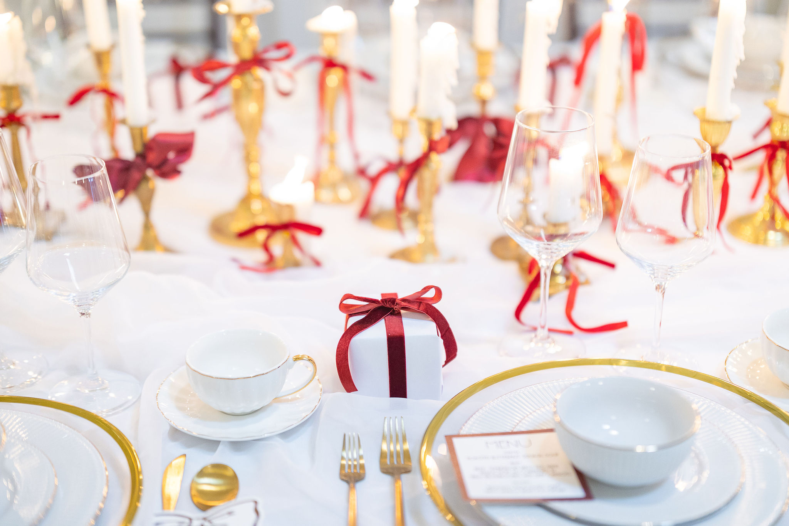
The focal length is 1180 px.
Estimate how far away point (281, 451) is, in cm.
97.1
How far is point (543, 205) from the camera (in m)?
1.138
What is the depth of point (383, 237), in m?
1.462
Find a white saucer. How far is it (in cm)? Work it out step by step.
Pixel: (230, 424)
Edge pixels: (159, 409), (314, 412)
Apparent size = √((314 − 159)² + (412 − 409)²) = 155 px
Physical size ≈ 13.3 cm
Distance = focal length × physical size / apparent size = 1180 × 13.3 / 155 = 101.3 cm
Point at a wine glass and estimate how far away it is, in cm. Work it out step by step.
Pixel: (79, 262)
Edge pixels: (62, 155), (100, 413)
Apparent size = √((100 − 62)² + (413 − 155)²) = 261 px
Physical size ≈ 23.1 cm
Distance = focal length × physical size / apparent size = 1180 × 23.1 / 261 = 104.4 cm
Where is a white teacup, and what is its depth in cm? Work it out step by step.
Pixel: (241, 370)
Edge pixels: (186, 368), (316, 370)
Apparent size = √((316 − 186)² + (370 − 368)²) = 130 px
Physical size ≈ 11.3 cm
Distance = focal length × physical size / apparent size = 1180 × 11.3 / 130 = 102.6 cm
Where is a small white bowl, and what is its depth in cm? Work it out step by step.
Pixel: (625, 430)
Edge pixels: (554, 419), (689, 437)
Apparent size = √((689 − 554)² + (437 − 419)²) = 136 px
Physical size ≈ 10.7 cm
Distance = focal length × physical size / apparent size = 1180 × 10.7 / 136 = 92.8 cm
